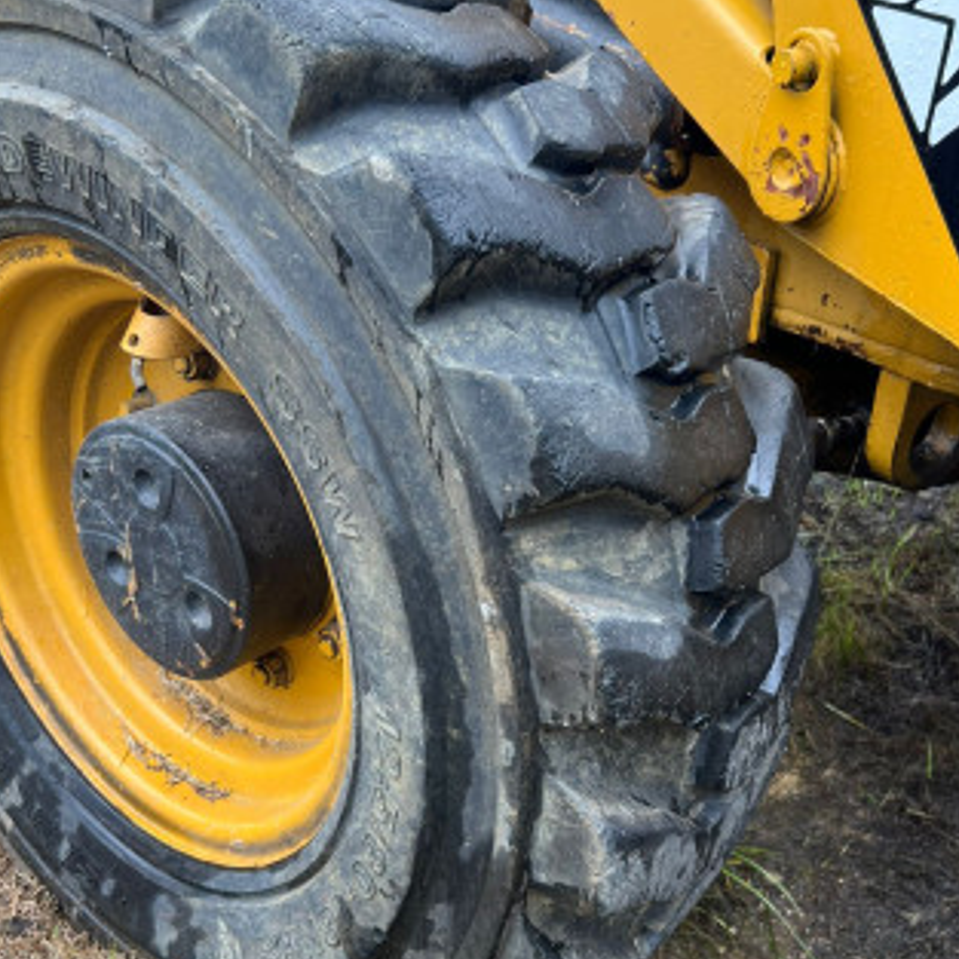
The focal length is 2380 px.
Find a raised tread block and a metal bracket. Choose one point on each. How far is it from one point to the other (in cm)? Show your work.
Raised tread block: at (353, 50), depth ≈ 150.0 cm
Metal bracket: at (798, 133), depth ≈ 163.7 cm
Difference in the image plane ≈ 29.9 cm
Depth difference = 163.7 - 150.0 = 13.7 cm
Distance = √(difference in the image plane² + depth difference²) = √(29.9² + 13.7²) = 32.9 cm
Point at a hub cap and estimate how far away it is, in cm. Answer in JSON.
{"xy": [197, 534], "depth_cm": 169.6}
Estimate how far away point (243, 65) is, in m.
1.509
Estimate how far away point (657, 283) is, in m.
1.555
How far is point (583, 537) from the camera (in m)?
1.521
